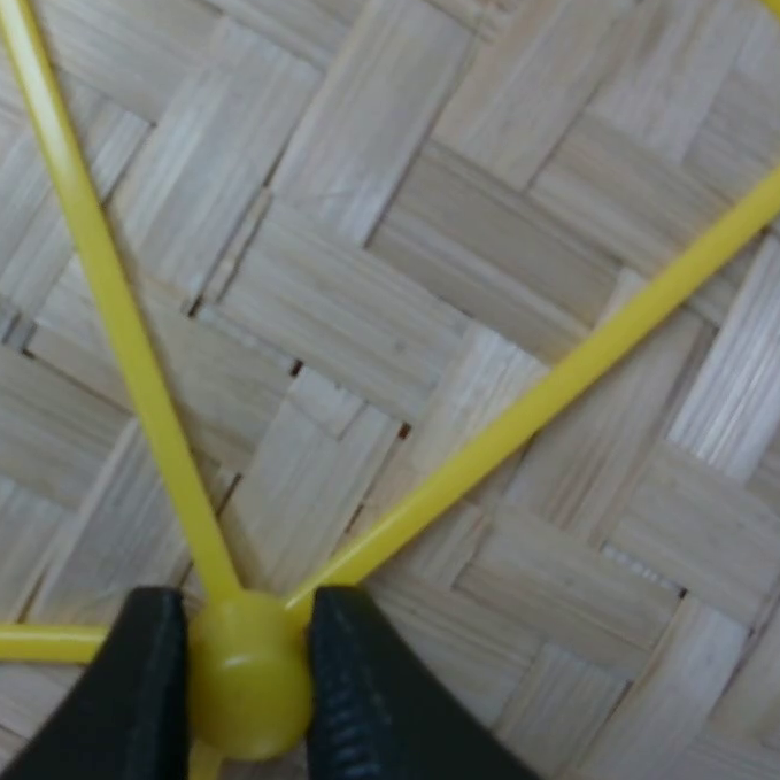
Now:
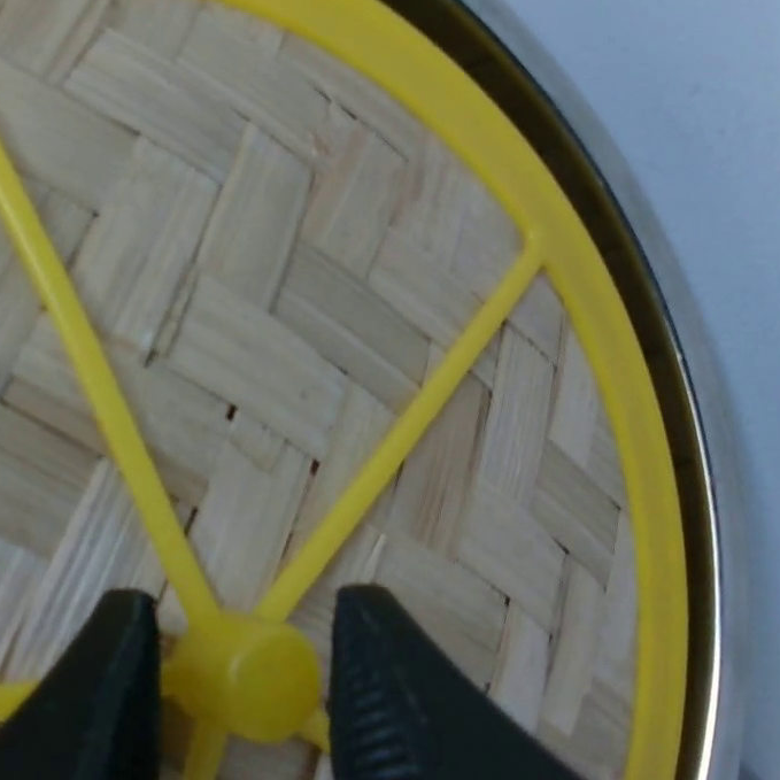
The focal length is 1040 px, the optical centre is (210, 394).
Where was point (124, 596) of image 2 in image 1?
on the gripper
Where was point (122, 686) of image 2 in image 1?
on the gripper
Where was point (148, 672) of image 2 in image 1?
on the gripper
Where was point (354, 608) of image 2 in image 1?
on the gripper
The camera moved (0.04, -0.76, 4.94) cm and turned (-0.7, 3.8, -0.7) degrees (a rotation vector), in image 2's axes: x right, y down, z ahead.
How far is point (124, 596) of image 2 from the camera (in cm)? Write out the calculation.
In image 1: it moves with the camera, so can't triangulate
Depth by eye ≈ 11.0 cm
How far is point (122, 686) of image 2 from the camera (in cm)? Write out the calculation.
In image 1: it moves with the camera, so can't triangulate
Depth by eye ≈ 9.1 cm
